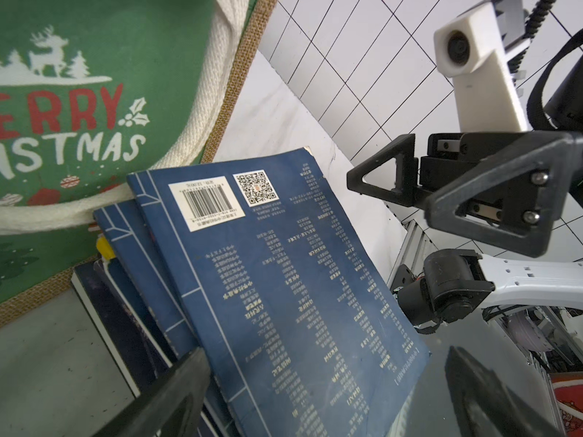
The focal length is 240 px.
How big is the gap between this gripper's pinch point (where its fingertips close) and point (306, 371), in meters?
0.05

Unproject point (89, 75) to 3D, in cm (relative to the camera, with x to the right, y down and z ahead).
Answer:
(-7.9, -5.3, 10.9)

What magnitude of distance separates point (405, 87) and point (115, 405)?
0.66 m

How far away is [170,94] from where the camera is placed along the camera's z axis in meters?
0.14

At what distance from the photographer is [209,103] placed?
158 mm

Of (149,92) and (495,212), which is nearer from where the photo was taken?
(149,92)

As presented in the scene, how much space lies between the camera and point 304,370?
0.438 ft

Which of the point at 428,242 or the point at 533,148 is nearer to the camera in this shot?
the point at 533,148

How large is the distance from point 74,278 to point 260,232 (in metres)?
0.15

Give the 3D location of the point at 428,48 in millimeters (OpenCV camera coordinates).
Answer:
(291, -337, 489)

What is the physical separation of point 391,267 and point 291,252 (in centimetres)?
38.7

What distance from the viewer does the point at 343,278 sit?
172 mm

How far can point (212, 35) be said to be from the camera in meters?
0.13

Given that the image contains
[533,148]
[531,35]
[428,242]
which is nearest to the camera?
[533,148]

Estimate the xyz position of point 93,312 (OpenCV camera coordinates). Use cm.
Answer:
(-14.1, 6.4, 19.8)

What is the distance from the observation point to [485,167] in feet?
0.40

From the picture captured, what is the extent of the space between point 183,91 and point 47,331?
0.19 metres

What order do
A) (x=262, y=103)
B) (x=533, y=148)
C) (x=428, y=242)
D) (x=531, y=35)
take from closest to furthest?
1. (x=533, y=148)
2. (x=531, y=35)
3. (x=262, y=103)
4. (x=428, y=242)

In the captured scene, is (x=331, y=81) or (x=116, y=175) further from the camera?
(x=331, y=81)

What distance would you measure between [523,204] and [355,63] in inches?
22.62

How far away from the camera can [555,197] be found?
117mm

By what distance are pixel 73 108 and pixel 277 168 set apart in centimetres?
11.2

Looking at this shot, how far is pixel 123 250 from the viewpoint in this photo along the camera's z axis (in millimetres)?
127

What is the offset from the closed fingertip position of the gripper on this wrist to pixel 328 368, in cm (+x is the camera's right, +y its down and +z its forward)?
(1.0, 3.0, 4.5)

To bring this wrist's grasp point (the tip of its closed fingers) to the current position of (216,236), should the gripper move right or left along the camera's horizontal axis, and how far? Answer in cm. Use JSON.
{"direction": "left", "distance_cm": 5.4}

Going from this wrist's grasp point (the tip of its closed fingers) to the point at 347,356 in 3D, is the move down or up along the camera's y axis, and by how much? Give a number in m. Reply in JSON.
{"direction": "down", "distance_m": 0.028}

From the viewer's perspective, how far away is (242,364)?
12.4 cm
